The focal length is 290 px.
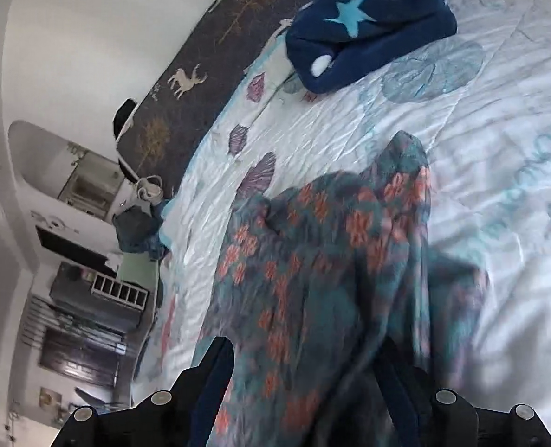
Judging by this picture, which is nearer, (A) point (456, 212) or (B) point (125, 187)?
(A) point (456, 212)

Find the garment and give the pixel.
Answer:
(325, 267)

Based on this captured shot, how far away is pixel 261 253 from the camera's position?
0.729 ft

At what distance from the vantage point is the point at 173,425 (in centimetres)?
6.2

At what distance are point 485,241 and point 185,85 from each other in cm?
133.4

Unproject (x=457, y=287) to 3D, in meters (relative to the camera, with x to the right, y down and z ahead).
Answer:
(0.078, 0.025, 0.103)

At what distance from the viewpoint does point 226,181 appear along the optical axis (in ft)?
1.763

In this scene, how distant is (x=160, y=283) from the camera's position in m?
1.291

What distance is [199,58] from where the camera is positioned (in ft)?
3.492

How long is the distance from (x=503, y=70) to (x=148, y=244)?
4.795 ft

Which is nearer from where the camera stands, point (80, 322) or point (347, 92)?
point (347, 92)

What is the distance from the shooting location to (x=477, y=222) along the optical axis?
0.359 feet

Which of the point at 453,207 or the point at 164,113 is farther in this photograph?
the point at 164,113

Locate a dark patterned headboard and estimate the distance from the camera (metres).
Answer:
[209, 68], 1.039 metres

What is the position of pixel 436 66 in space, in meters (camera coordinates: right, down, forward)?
(0.133, -0.145, 0.194)

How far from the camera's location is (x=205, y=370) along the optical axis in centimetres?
8.5

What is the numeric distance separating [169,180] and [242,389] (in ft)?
4.438

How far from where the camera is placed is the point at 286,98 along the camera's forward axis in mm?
686

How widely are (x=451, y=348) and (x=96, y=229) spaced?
3497 mm
